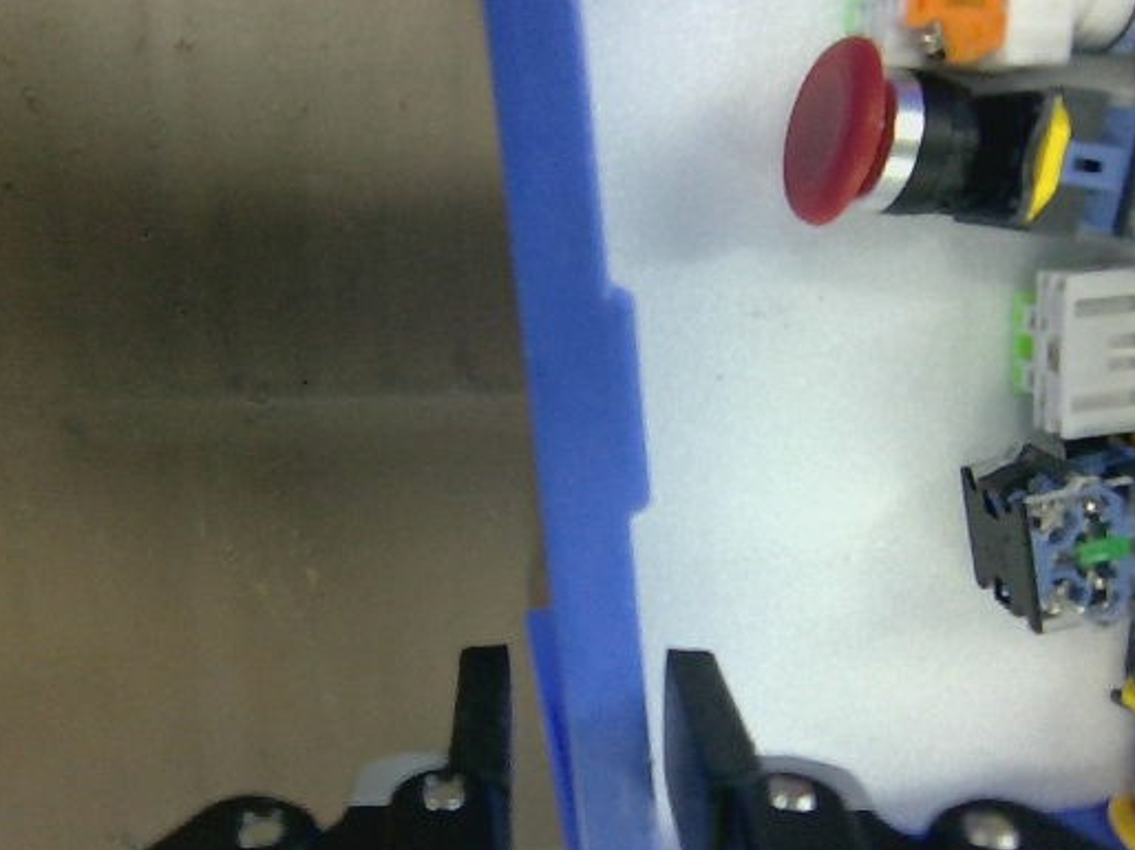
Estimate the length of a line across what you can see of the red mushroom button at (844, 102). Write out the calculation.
True span ≈ 3.7 cm
Edge pixels: (820, 224), (858, 35)
Span in pixels = sqrt((858 - 820)^2 + (224 - 35)^2) = 193 px
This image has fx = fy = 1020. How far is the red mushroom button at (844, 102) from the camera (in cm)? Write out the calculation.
Distance = focal length * true span / span in pixels = 1020 * 3.7 / 193 = 19.6 cm
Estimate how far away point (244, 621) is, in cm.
27.6
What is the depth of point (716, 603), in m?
0.25
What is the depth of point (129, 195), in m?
0.25
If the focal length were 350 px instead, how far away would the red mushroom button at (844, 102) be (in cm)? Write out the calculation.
Distance = focal length * true span / span in pixels = 350 * 3.7 / 193 = 6.7 cm
